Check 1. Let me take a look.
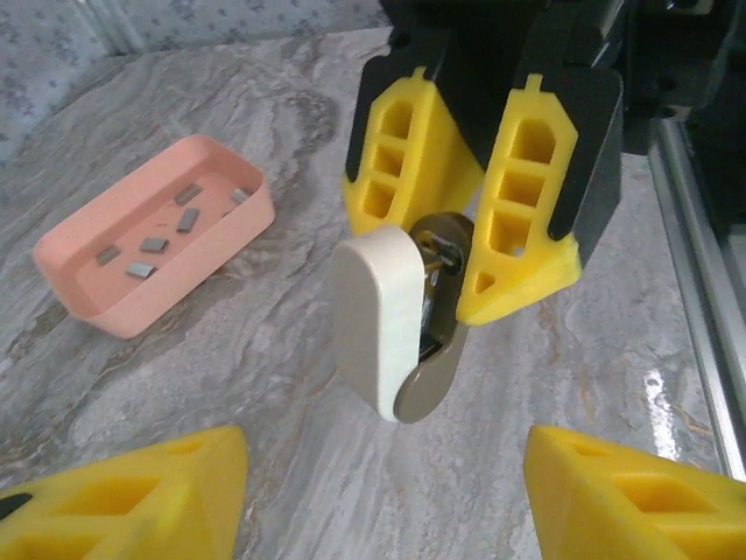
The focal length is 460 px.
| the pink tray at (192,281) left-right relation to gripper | left |
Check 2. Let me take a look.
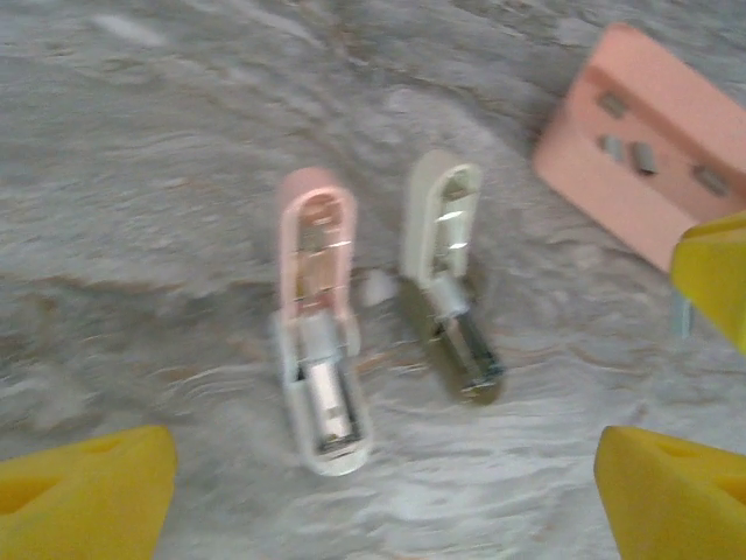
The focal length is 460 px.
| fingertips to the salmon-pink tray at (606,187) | 22.0 cm |
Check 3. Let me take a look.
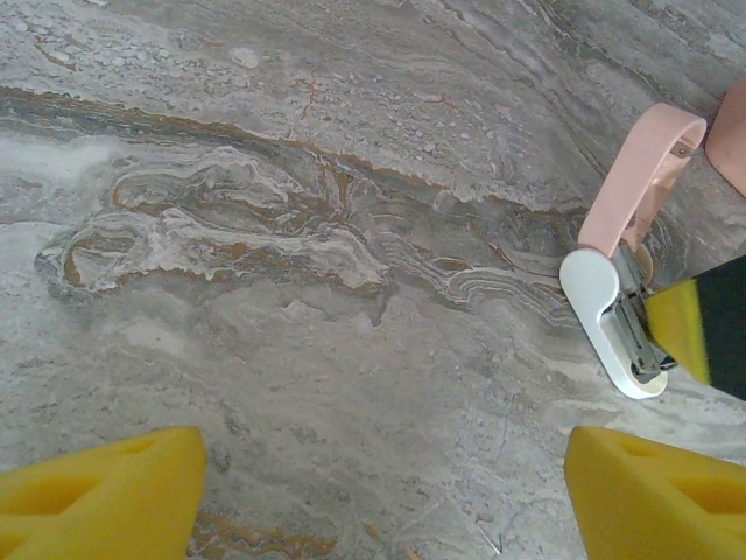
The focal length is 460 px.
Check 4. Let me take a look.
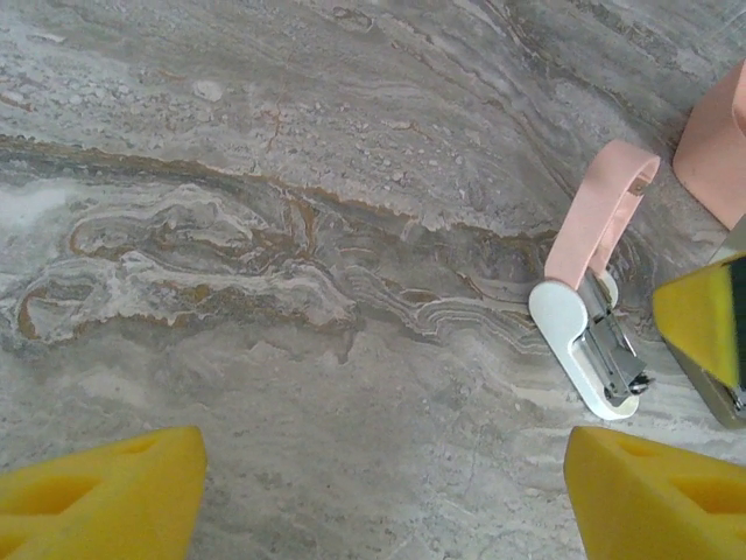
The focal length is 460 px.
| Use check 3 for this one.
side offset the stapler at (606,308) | right by 8.8 cm |
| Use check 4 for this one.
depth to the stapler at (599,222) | 16.3 cm |
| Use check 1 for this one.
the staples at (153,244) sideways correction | left by 20.9 cm |
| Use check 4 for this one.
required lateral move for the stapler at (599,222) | right |
